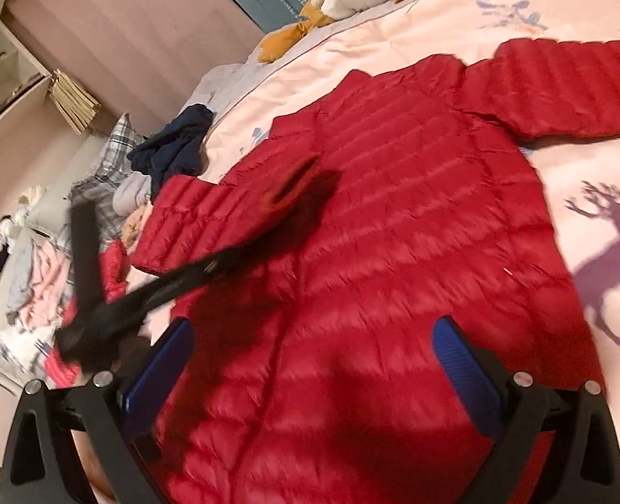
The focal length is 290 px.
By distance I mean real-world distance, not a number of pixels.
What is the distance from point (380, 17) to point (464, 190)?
51.6 cm

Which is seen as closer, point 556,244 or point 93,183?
point 556,244

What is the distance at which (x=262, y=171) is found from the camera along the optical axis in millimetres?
413

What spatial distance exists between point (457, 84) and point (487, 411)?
0.953ft

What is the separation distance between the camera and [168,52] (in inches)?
43.57

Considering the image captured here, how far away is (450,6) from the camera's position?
36.8 cm

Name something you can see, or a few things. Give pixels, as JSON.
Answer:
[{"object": "bedspread", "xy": [605, 181]}]

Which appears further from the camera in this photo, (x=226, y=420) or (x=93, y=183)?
(x=93, y=183)

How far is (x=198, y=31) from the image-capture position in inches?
40.64

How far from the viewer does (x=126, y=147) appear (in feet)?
3.773

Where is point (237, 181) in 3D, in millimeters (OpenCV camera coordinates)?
(-119, -115, 454)

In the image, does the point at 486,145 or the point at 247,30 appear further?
the point at 247,30

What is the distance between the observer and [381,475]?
113mm

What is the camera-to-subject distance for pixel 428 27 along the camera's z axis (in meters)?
0.394

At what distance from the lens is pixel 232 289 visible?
29.3 centimetres

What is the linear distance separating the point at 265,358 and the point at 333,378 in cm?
6.1

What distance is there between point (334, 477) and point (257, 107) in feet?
2.300

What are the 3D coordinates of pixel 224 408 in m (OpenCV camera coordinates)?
(-0.068, 0.125, 0.200)
